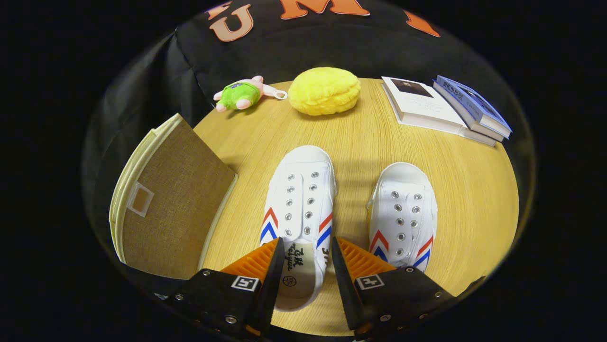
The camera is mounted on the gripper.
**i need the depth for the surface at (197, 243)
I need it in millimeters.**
About 190 mm.

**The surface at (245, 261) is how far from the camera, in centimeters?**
About 9.3 cm.

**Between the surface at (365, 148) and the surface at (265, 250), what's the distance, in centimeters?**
About 23.8 cm.

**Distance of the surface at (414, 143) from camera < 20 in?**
Yes.

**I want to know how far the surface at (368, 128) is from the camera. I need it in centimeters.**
About 28.7 cm.

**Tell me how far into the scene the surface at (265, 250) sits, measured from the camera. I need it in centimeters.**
About 11.5 cm.

